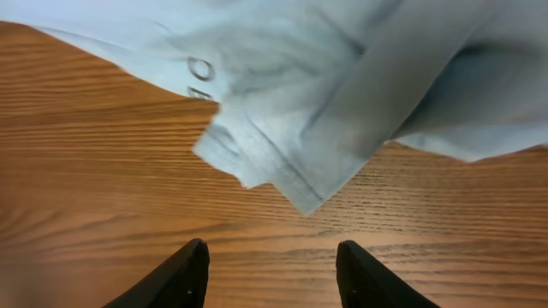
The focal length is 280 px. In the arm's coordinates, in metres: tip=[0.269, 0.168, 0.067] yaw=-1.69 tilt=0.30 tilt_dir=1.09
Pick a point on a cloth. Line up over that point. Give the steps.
Cloth: at (336, 77)
Going straight down, the gripper lands at: (308, 172)
Offset right in the picture ≈ 0.012 m
Offset up in the picture ≈ 0.055 m
Picture right, in the arm's axes = (cos(yaw), sin(yaw)) = (cos(-1.69), sin(-1.69)) = (-0.119, -0.993)
Picture up, in the arm's axes = (-sin(yaw), cos(yaw)) = (0.993, -0.119)
Move = offset right · picture right + offset up · picture up = 0.012 · (-0.119, -0.993) + 0.055 · (0.993, -0.119) = (0.053, -0.018) m
Goal = tip + move = (0.269, 0.168) + (0.053, -0.018) = (0.322, 0.150) m
Distance to move = √(0.053² + (-0.018)²) = 0.056 m
Lined up to begin with (within 0.02 m)? 0.056 ≥ 0.02, so no
